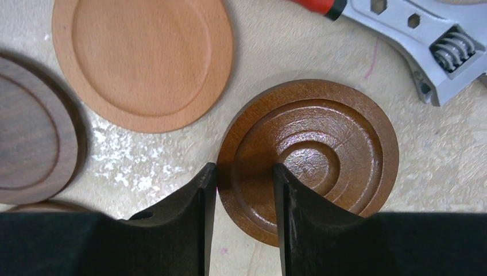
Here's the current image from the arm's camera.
Identify the direction, left or right, in which the light tan round wooden coaster located at (143, 57) must move to be horizontally centred in the picture. Right.
In the wrist camera image, does the reddish-brown ringed wooden coaster located at (327, 144) need to be moved right or left to be at the light tan round wooden coaster located at (143, 57)? Left.
To get to the light tan round wooden coaster located at (143, 57), does the reddish-brown ringed wooden coaster located at (327, 144) need to travel up or down in the frame? Up.
